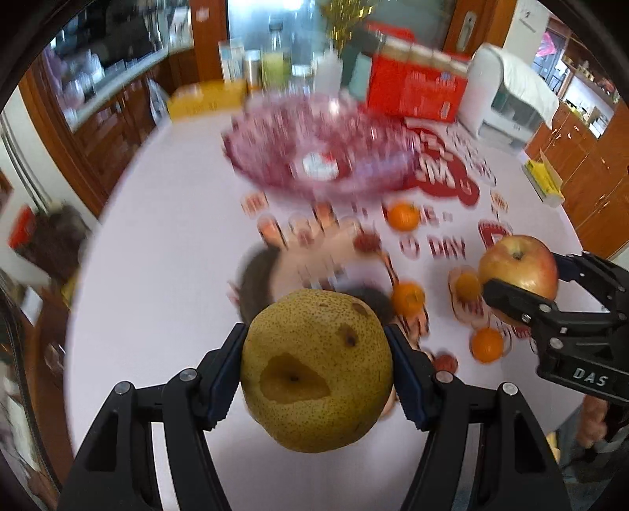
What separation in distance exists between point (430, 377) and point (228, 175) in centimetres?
36.9

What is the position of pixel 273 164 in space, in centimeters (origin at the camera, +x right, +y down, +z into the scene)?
(-6.2, -15.9, 35.2)

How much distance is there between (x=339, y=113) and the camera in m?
0.372

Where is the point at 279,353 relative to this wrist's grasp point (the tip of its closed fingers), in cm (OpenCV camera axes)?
(-1.2, -0.3, -4.7)

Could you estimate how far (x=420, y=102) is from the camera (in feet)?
1.430

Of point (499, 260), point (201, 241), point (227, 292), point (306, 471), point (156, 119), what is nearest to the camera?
point (499, 260)

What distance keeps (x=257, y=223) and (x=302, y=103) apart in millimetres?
252

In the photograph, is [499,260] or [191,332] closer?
[499,260]

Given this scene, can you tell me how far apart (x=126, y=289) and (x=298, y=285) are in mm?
228

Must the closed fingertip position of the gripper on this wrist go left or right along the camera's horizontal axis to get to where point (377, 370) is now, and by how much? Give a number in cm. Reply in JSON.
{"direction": "right", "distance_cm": 2.3}

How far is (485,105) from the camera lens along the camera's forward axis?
1.293 ft

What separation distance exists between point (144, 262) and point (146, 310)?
70mm

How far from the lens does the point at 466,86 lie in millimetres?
424

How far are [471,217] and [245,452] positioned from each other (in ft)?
1.514

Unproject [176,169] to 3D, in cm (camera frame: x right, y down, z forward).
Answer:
(-23.8, -17.0, 34.9)

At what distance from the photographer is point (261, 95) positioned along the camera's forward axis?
49.1cm

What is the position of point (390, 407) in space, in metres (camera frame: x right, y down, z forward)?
(0.081, 0.146, 0.210)

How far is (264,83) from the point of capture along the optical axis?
0.458 m

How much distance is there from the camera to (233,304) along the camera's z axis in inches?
9.89

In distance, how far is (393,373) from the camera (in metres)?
0.087

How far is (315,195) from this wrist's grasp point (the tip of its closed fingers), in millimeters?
155

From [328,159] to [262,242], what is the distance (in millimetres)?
187

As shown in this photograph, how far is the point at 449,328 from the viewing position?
10.00 inches

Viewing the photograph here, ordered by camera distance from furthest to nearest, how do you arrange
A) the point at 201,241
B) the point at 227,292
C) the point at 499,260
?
the point at 201,241 → the point at 227,292 → the point at 499,260

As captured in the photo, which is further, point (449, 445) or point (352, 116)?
point (352, 116)

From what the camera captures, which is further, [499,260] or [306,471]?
[306,471]

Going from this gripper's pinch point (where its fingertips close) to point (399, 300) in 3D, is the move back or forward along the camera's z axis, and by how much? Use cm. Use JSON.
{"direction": "forward", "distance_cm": 10.9}
